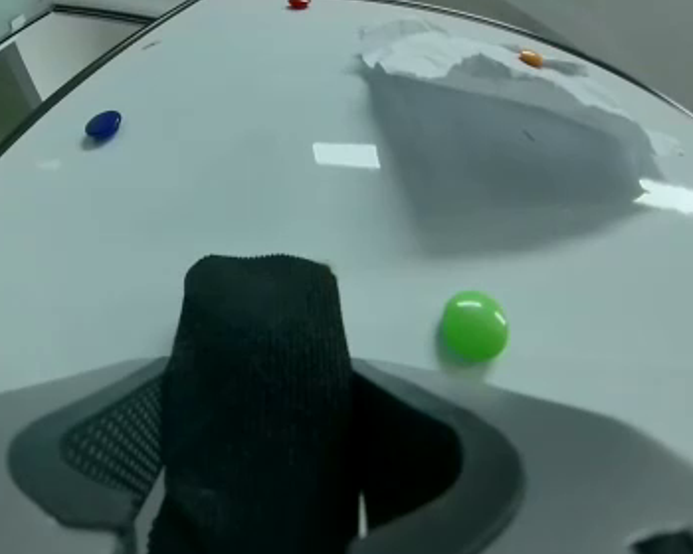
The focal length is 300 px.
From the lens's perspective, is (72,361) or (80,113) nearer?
(72,361)

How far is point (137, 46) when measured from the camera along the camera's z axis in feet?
0.62

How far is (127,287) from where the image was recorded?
10.4 cm

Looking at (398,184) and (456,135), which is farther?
(456,135)

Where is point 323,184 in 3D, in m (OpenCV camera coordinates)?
(-0.010, -0.044, 0.142)

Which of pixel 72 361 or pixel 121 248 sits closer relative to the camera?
pixel 72 361

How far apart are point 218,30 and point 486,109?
0.824 ft

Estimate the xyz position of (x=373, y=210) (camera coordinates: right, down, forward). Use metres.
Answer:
(0.013, -0.030, 0.139)

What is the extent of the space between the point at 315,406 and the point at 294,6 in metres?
0.37

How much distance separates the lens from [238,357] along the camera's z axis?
86mm

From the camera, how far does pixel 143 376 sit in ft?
0.27

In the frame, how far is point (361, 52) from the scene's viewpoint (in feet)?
0.68

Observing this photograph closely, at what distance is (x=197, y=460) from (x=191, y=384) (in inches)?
0.91

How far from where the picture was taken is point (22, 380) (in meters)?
0.08

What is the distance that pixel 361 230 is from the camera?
5.28 inches

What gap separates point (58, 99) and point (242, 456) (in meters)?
0.30

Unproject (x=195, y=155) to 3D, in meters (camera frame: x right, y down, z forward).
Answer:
(-0.081, -0.066, 0.139)

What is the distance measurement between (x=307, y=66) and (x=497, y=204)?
0.532 feet

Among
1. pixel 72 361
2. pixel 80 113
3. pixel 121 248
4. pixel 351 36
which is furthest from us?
pixel 351 36

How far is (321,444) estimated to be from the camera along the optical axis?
8.8cm

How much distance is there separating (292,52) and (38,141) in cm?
21.5

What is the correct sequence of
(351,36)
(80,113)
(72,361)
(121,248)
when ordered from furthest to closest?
(351,36) → (80,113) → (121,248) → (72,361)

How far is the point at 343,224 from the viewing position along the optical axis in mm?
134
